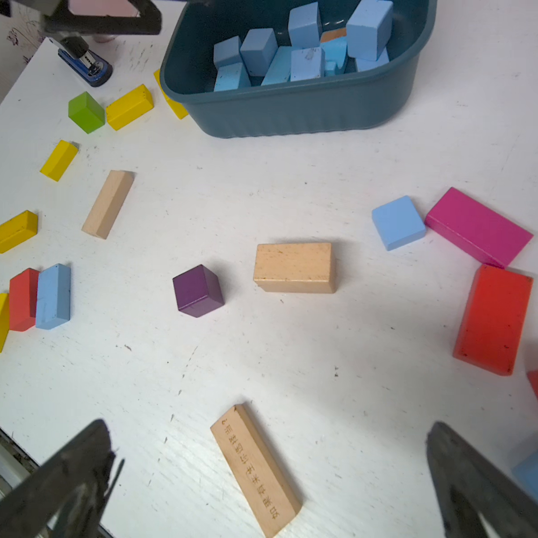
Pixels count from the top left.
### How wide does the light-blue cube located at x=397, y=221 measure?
32 mm

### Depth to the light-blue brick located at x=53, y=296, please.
314 mm

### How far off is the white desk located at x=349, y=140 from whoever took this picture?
285 mm

